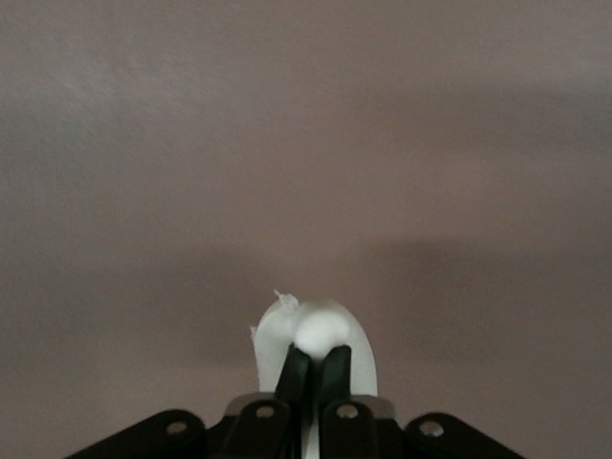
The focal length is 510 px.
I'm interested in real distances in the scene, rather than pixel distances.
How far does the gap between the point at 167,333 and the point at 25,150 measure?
0.116 meters

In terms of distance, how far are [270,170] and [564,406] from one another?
20.0cm

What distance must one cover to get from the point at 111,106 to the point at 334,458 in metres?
0.210

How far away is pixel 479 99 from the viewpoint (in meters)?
0.231

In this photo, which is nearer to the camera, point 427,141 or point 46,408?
point 427,141

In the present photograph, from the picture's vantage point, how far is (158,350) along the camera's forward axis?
0.280 m

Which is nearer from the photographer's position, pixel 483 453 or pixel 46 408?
pixel 483 453

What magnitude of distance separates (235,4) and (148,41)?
45 millimetres

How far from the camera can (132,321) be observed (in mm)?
278

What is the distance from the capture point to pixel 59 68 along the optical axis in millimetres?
248

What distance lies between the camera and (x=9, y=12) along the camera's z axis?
0.244 metres

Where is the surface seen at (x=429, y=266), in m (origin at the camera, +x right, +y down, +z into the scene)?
(0.063, 0.019, 0.253)

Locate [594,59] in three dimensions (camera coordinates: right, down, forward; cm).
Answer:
(13.4, -7.9, 22.0)

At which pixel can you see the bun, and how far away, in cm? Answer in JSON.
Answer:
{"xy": [320, 326], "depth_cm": 15.9}

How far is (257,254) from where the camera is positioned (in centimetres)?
26.1

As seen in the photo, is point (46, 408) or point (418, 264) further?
point (46, 408)

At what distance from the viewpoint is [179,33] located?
0.781 ft

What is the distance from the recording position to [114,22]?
0.240 metres
